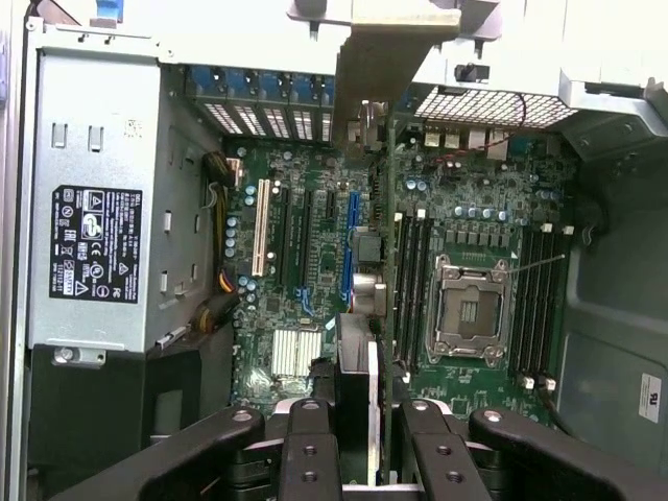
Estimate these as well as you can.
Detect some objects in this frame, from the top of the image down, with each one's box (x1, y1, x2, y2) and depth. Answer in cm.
1. metal computer case: [3, 16, 668, 499], 32.0 cm
2. green motherboard: [225, 136, 577, 422], 37.3 cm

